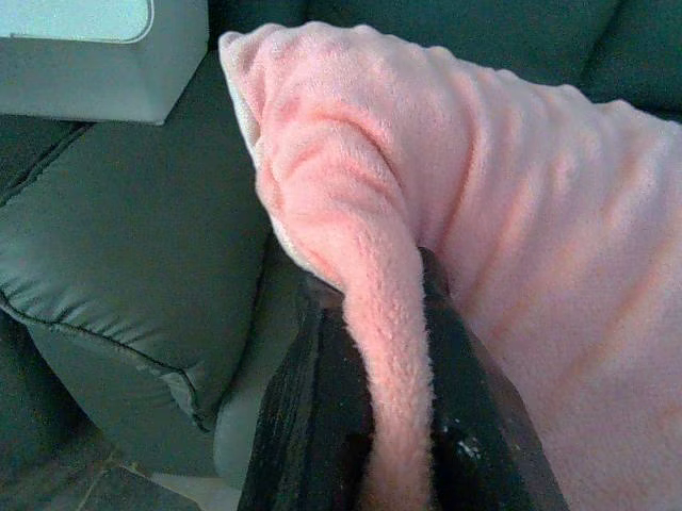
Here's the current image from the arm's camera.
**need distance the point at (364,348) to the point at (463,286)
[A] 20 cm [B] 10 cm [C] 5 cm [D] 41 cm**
[C]

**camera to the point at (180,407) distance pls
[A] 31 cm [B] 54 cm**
[A]

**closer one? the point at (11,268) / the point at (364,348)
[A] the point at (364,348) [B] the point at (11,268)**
[A]

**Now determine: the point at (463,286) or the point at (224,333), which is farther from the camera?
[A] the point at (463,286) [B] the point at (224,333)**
[B]

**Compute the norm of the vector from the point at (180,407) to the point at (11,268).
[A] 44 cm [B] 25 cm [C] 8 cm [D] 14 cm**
[D]

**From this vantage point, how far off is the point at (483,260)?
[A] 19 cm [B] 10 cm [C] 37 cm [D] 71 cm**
[B]

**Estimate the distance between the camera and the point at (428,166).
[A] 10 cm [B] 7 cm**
[A]

